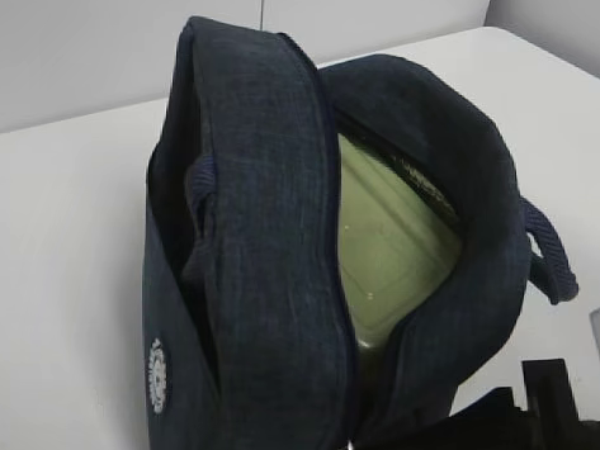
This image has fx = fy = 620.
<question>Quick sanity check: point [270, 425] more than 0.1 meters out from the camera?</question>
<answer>Yes</answer>
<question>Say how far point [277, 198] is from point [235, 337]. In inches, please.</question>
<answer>2.2 inches or so.</answer>
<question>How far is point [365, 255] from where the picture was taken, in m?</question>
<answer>Roughly 0.298 meters.</answer>
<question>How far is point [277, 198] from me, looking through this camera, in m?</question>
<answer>0.235 meters, roughly.</answer>
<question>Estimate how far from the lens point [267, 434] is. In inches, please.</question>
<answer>8.8 inches from the camera.</answer>
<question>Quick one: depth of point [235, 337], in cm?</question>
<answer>Looks like 21.3 centimeters.</answer>
